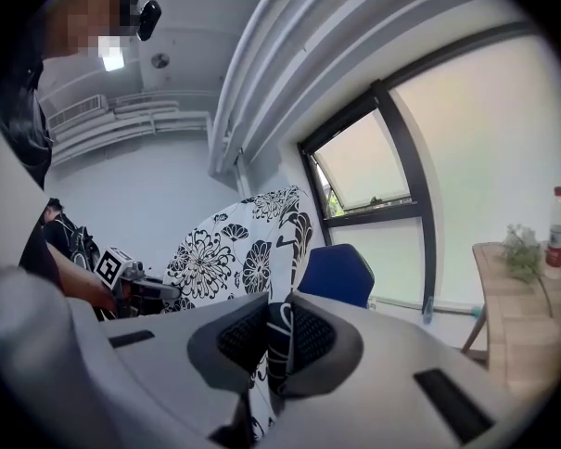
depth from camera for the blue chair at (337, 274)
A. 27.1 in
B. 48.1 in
A.
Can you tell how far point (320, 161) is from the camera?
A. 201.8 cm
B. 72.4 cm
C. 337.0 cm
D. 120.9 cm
D.
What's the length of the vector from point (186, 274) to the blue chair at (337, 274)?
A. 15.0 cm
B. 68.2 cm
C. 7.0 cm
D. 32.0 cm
B.
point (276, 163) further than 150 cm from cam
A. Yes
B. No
B.
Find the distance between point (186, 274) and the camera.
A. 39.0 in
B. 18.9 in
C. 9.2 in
C.
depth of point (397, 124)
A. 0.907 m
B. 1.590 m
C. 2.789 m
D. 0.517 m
D.
